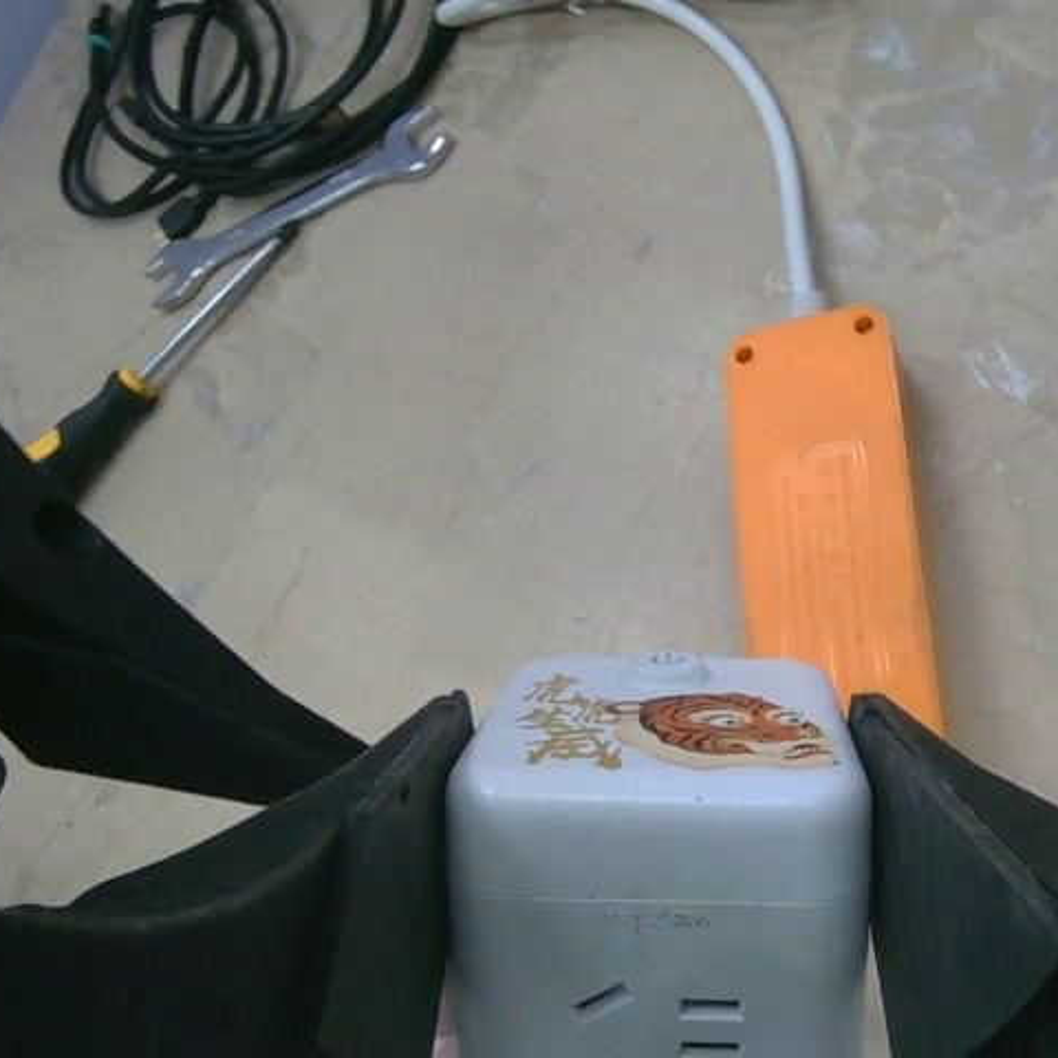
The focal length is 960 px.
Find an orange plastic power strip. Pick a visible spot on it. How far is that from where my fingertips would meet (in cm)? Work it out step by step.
Where the fingertips would meet: at (661, 711), depth ≈ 14.8 cm
Orange plastic power strip: at (834, 596), depth ≈ 25.3 cm
Ahead = object depth - fingertip depth = 25.3 - 14.8 = 10.5 cm
Right of the fingertips ≈ 4.4 cm
Down from the fingertips ≈ -1.2 cm
Total distance = sqrt(ahead^2 + right^2 + down^2) = sqrt(10.5^2 + 4.4^2 + (-1.2)^2) = 11.4 cm
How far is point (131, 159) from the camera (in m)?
0.501
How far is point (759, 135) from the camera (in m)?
0.343
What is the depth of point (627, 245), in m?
0.353
